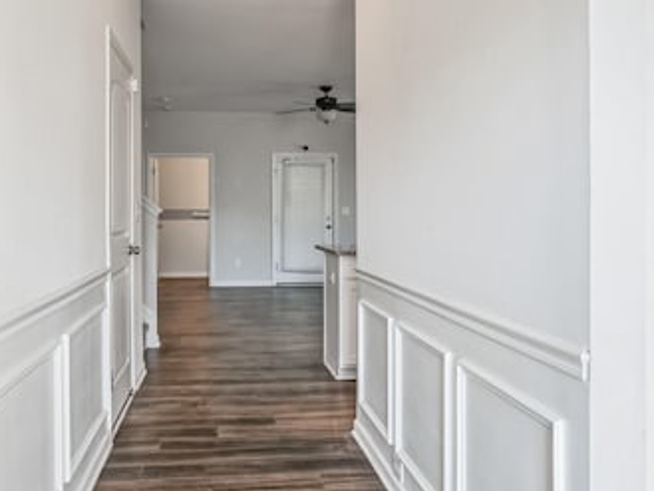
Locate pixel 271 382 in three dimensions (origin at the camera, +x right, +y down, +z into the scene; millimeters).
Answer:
(-379, 901, 4215)

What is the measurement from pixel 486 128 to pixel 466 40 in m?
0.30

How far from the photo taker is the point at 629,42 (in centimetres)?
118

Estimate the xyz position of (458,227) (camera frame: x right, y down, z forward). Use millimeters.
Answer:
(388, -59, 1870)

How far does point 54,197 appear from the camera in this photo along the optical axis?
2.08 meters

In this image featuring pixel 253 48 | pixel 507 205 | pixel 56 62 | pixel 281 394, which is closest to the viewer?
pixel 507 205

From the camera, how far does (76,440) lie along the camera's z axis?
2.41 metres

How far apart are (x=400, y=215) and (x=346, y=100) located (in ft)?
19.2

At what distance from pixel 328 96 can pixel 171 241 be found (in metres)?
4.29

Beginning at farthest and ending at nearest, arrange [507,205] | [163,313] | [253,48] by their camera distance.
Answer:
[163,313] → [253,48] → [507,205]

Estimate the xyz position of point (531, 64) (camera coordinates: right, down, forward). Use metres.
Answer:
(0.47, -0.42, 1.41)

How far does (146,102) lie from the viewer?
309 inches

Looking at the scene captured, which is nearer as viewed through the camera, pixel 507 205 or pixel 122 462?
pixel 507 205

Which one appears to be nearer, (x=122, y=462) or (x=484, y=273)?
(x=484, y=273)

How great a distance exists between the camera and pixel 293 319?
257 inches

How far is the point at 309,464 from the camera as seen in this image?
9.60ft

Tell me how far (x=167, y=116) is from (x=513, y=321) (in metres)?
7.98

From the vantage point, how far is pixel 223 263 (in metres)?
9.05

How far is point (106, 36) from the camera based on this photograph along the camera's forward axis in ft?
9.42

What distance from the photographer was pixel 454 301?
1914mm

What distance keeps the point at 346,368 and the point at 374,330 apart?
1.42 meters

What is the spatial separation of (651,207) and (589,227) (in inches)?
4.5
